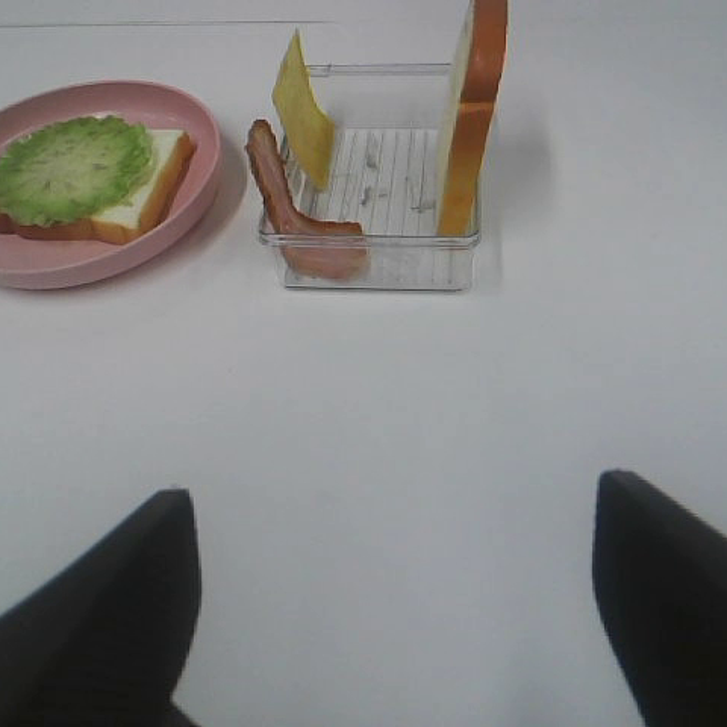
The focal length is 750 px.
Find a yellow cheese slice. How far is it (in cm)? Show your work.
Position in the image: (308, 127)
Endpoints: (283, 61), (328, 179)
Size in pixels = √((328 - 283)² + (179 - 61)²) = 126 px
True size ≈ 8.7 cm
Distance = focal length · true size / size in pixels = 750 · 8.7 / 126 = 51.8 cm
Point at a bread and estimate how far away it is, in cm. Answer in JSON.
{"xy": [479, 59], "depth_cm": 41.0}
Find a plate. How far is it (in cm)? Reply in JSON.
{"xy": [11, 261], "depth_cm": 50.3}
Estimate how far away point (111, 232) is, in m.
0.501
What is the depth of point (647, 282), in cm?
46.9
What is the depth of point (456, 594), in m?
0.350
